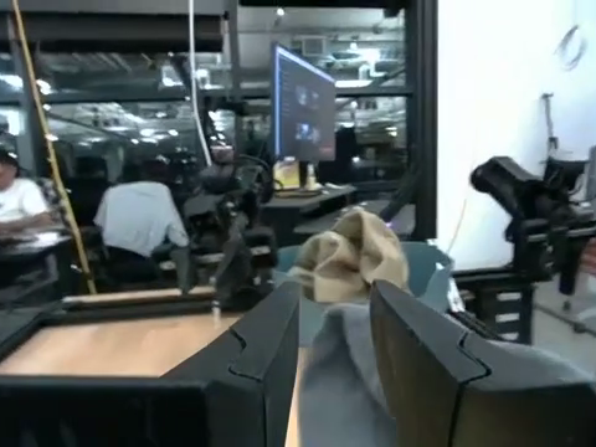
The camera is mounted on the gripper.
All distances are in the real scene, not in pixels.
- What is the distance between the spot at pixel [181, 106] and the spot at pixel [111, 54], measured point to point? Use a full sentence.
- Measured in 3D, the distance from the spot at pixel [181, 106] to the spot at pixel [111, 54] is 0.78 m.
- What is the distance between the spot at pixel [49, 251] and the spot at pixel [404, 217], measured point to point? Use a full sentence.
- Measured in 3D, the distance from the spot at pixel [49, 251] to the spot at pixel [404, 217] is 1.87 m.
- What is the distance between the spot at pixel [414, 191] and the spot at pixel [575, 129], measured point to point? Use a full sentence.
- Measured in 3D, the distance from the spot at pixel [414, 191] to the spot at pixel [575, 129] is 3.10 m.
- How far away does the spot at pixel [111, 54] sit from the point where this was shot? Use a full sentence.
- The distance from the camera to the spot at pixel [111, 54] is 3.71 m.
